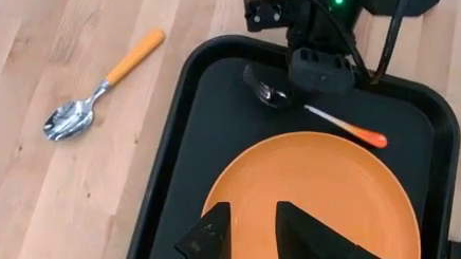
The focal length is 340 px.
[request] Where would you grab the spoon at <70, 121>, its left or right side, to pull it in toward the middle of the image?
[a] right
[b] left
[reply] a
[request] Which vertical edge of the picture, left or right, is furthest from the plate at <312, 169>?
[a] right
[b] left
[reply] b
